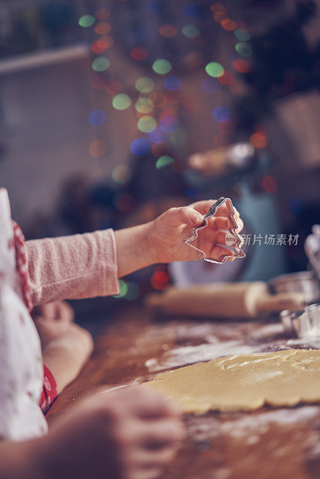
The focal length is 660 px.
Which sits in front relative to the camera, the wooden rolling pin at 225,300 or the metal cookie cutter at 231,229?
the metal cookie cutter

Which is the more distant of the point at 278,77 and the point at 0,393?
The point at 278,77 sits farther back.

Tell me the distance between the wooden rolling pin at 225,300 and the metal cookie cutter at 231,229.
Approximately 32.3 centimetres.

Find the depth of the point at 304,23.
Roughly 138.4 centimetres.

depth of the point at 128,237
The depth is 100.4 centimetres.

